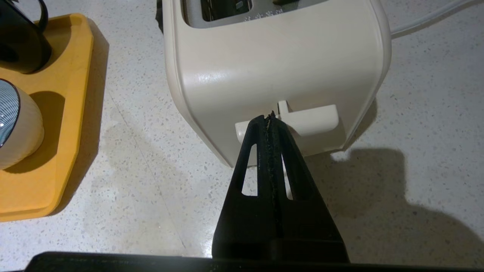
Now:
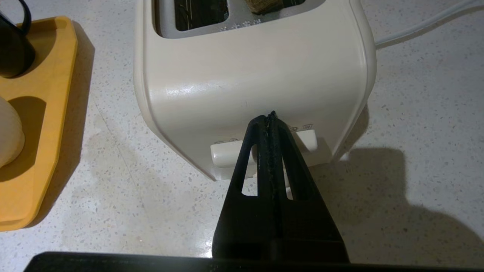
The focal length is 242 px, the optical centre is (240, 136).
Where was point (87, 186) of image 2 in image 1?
[106, 176]
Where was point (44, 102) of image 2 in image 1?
[63, 97]
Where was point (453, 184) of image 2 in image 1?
[461, 169]
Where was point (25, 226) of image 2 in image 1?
[47, 214]
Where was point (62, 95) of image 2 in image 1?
[81, 88]
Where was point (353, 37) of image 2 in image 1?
[372, 21]
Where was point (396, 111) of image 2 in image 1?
[405, 100]
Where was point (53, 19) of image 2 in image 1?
[68, 17]
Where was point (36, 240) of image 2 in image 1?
[58, 228]
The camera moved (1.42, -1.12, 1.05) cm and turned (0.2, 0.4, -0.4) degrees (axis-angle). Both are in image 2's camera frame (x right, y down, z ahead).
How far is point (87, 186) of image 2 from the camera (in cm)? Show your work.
Same point in image 1: (106, 176)
Lens distortion: small
Corrected for the turn = (106, 176) rotated by (-0.2, -0.4, 0.4) degrees = (103, 176)
Parallax in x = 103 - 87 = 16 px
Pixels from centre = 103 - 240 = -137 px
Depth = (focal length × move right - pixels from centre × move ahead) / parallax = (242 × 1.42 - (-137) × 1.05) / 16 = (343.64 - (-143.85)) / 16 = 487.49 / 16 = 30.5 cm
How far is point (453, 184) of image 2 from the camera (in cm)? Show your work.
Same point in image 1: (461, 169)
Lens distortion: too large to triangulate
Estimated depth ≈ 23.7 cm
